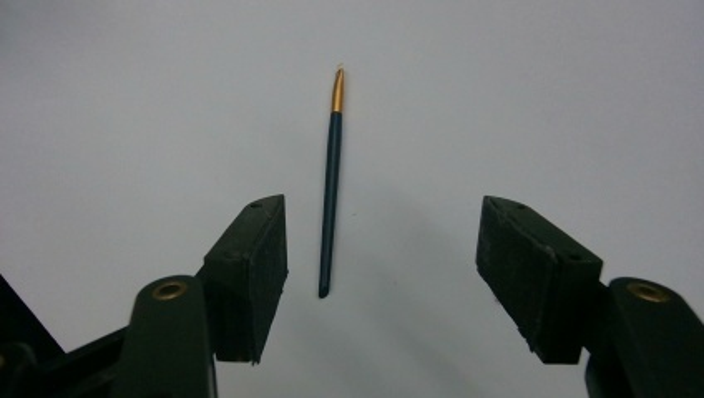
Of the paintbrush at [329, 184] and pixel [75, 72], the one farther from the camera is pixel [75, 72].
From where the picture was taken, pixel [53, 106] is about 0.221m away.
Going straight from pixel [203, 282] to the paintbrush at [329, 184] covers 0.132m.
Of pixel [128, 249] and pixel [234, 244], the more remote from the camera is pixel [128, 249].
